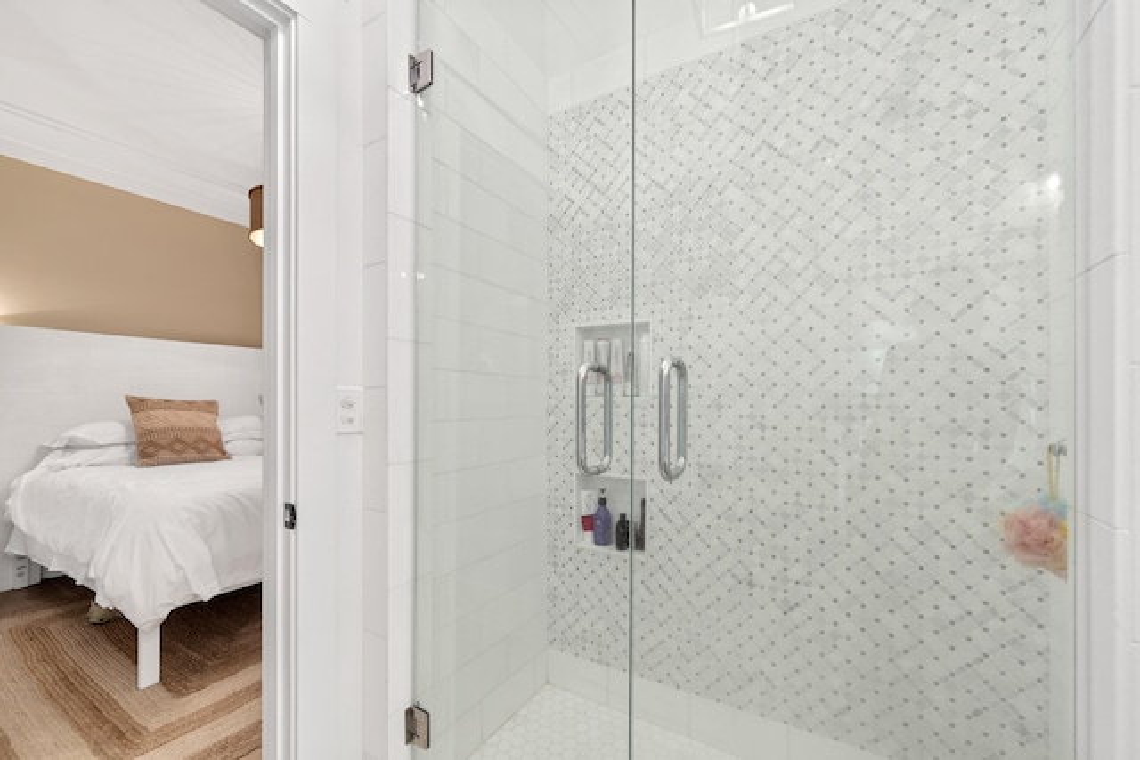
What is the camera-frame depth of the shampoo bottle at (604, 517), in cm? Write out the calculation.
Edges: (603, 489), (602, 547)
True size across the view ≈ 19.8 cm
Apparent size = √((603 − 602)² + (547 − 489)²) = 58 px
Focal length ≈ 500 px
Distance = focal length × true size ÷ apparent size = 500 × 19.8 ÷ 58 = 170.7 cm
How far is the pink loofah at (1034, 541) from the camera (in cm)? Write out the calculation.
Edges: (1053, 503), (1053, 575)
True size across the view ≈ 14.5 cm
Apparent size = 575 − 503 = 72 px
Distance = focal length × true size ÷ apparent size = 500 × 14.5 ÷ 72 = 100.7 cm
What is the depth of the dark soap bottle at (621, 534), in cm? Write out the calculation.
Edges: (622, 512), (622, 551)
True size across the view ≈ 13.1 cm
Apparent size = 551 − 512 = 39 px
Distance = focal length × true size ÷ apparent size = 500 × 13.1 ÷ 39 = 167.9 cm
